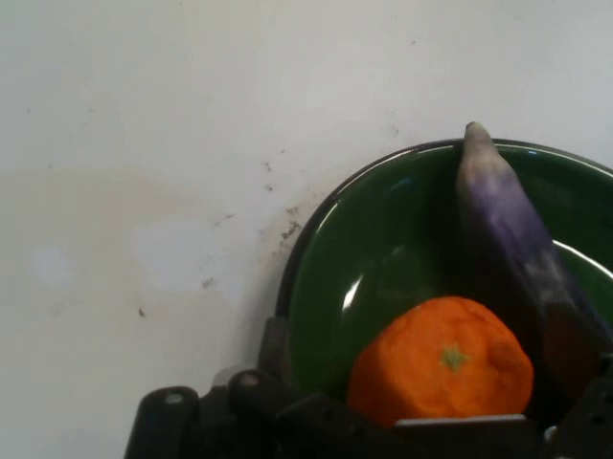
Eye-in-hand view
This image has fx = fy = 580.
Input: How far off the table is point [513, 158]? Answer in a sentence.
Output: It's 29 mm up.
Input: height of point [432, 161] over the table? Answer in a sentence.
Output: Its height is 29 mm.
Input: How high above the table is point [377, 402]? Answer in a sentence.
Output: Its height is 35 mm.
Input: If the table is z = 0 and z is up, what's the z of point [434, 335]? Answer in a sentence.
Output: It's 49 mm up.
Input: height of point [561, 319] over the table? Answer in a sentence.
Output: Its height is 93 mm.
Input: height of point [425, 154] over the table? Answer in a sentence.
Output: Its height is 31 mm.
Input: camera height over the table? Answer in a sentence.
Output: The camera is at 228 mm.
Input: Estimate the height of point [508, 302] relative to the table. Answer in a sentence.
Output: It's 28 mm up.
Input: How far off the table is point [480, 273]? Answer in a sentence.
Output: Its height is 20 mm.
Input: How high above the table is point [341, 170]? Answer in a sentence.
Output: Its height is 0 mm.
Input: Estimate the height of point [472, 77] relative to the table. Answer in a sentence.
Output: Its height is 0 mm.
